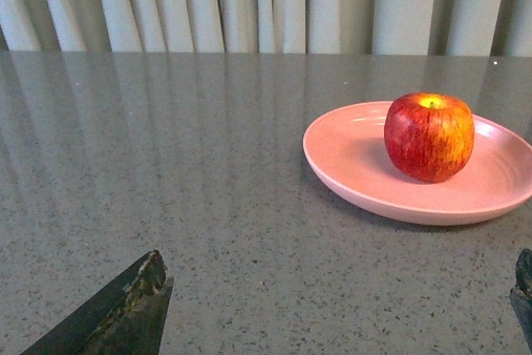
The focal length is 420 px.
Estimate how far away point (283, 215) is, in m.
0.312
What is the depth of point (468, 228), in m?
0.300
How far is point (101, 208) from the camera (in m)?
0.320
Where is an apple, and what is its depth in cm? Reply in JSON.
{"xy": [429, 134], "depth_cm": 30.9}
